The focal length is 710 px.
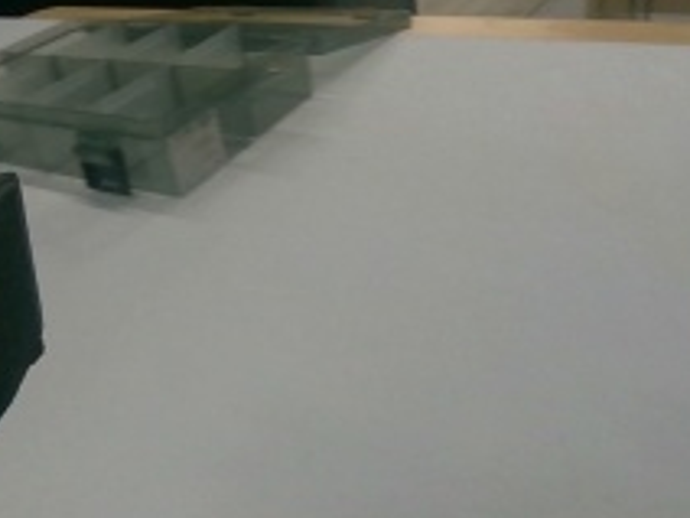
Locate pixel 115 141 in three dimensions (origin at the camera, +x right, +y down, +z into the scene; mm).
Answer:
(-107, -55, 323)

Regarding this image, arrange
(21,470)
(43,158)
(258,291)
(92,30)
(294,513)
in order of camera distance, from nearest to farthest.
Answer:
1. (294,513)
2. (21,470)
3. (258,291)
4. (43,158)
5. (92,30)

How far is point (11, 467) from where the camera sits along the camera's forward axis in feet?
0.692

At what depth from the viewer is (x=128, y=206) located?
331 mm

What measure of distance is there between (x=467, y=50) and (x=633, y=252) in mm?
229

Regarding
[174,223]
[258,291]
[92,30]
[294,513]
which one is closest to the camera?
[294,513]

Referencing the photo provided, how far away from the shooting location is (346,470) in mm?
195

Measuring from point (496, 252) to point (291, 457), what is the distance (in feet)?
0.360

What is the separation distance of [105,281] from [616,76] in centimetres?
28.0

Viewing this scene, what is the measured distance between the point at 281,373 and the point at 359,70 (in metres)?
0.263

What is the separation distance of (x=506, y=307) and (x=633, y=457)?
6.5 cm

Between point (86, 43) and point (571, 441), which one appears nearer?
point (571, 441)

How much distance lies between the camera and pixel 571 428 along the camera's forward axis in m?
0.195

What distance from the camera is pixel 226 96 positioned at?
33.6cm

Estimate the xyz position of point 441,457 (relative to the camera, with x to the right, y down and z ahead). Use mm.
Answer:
(25, 53, 194)

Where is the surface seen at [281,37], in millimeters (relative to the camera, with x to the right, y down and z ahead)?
(-37, -129, 404)

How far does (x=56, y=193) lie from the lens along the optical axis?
35.1 centimetres

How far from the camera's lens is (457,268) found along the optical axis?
25.7 centimetres

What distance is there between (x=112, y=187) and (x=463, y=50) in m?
0.234

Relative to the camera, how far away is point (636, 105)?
13.49 inches

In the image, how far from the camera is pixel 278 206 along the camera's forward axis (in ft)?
1.023

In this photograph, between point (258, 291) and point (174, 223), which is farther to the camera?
point (174, 223)
